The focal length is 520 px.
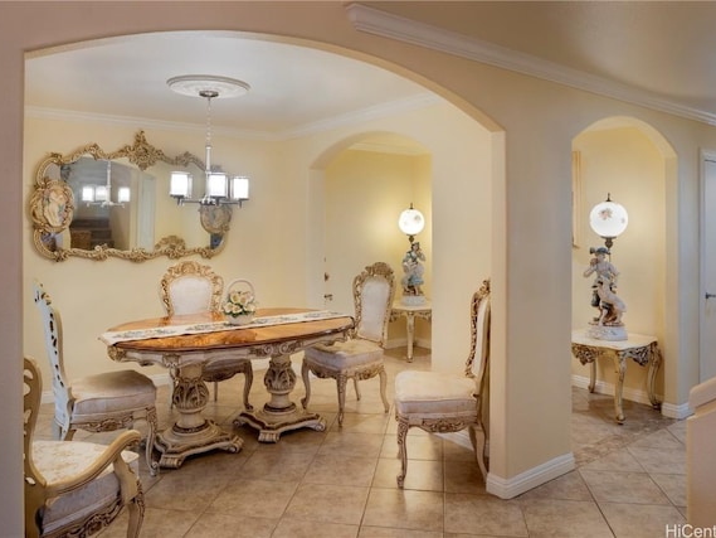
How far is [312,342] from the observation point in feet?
11.5

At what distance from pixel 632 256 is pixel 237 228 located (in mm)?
3766

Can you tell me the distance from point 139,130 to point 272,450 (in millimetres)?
3174

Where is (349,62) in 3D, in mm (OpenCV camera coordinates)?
(-53, -1264, 3187)

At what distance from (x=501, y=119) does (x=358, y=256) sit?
3.63 metres

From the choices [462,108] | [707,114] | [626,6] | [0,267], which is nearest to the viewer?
[0,267]

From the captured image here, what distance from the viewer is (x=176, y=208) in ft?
16.6

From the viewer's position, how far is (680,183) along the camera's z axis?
13.1ft

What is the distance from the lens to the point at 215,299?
443 centimetres

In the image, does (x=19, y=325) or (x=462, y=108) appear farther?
(x=462, y=108)

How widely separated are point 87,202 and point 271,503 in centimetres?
323

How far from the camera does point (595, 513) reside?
8.72 feet

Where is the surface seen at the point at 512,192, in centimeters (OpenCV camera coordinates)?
(84, -42, 282)

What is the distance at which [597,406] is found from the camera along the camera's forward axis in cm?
433

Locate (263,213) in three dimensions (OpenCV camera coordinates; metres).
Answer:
(-1.00, -0.59, 5.52)

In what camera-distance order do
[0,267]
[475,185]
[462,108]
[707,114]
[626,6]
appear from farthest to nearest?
[707,114] > [475,185] > [462,108] > [626,6] > [0,267]

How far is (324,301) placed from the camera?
542 centimetres

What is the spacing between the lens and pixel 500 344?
286 centimetres

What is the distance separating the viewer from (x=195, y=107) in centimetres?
442

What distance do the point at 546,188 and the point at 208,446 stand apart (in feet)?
8.74

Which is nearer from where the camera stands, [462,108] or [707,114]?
[462,108]

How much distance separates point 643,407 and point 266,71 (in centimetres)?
395

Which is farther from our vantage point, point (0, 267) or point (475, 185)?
point (475, 185)
